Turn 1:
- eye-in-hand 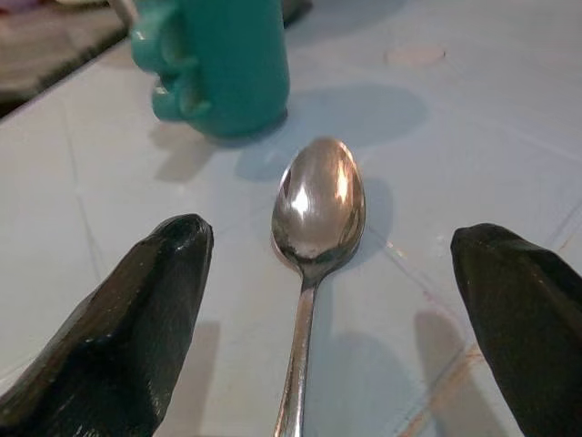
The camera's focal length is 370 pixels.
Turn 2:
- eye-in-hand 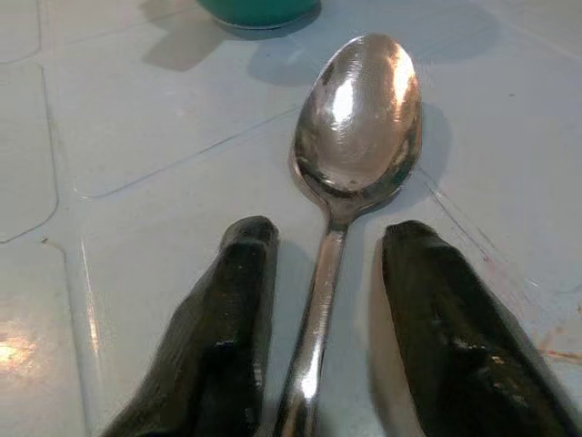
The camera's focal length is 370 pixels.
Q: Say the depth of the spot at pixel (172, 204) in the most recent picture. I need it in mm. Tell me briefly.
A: About 117 millimetres from the camera.
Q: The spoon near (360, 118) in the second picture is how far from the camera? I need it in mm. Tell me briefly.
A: Somewhere near 122 millimetres.
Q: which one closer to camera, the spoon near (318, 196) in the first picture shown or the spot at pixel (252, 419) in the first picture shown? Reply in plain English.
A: Should be the spot at pixel (252, 419) in the first picture shown.
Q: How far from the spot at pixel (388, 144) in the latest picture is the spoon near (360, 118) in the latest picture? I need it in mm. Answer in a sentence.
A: I get 13 millimetres.
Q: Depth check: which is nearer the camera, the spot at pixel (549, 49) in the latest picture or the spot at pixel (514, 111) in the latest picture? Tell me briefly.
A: the spot at pixel (514, 111) in the latest picture
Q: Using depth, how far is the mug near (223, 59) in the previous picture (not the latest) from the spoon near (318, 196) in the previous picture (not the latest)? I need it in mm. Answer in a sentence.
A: The distance is about 85 millimetres.
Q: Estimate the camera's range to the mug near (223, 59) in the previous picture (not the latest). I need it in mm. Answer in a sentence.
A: That's 176 millimetres.
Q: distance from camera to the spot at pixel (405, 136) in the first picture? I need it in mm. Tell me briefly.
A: Depth: 202 millimetres.
